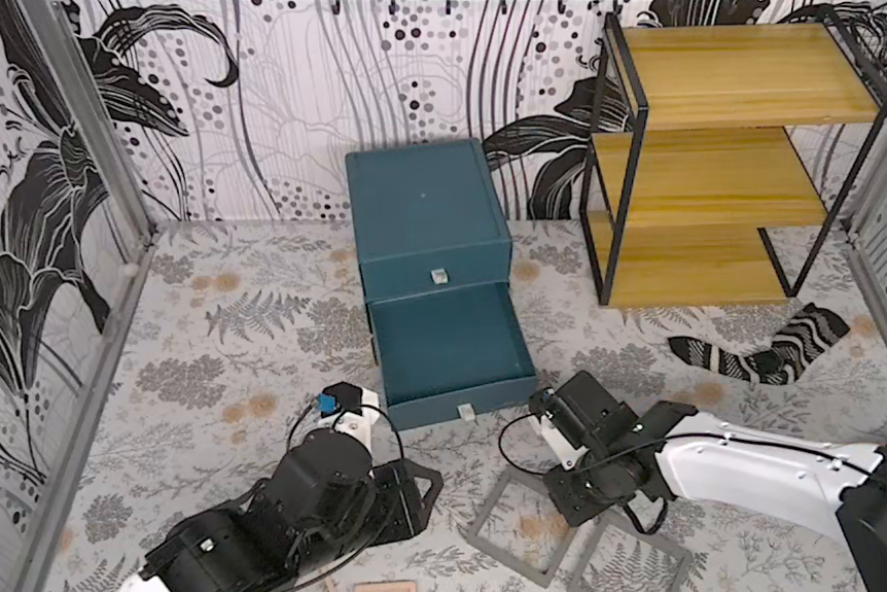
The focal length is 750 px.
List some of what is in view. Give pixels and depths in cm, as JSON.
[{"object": "wooden metal shelf rack", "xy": [721, 161], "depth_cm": 108.4}, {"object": "black white striped sock", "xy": [810, 327], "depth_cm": 107.3}]
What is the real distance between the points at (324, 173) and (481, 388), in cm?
48.9
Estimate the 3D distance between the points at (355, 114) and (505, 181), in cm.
26.2
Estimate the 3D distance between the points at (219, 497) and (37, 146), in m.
0.515
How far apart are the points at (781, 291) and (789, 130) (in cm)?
24.6
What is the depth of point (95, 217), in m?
1.137
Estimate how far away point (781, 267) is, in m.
1.167
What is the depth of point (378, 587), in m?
0.861
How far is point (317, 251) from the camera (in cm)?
120.7
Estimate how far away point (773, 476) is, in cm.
54.9
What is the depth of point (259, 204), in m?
1.247
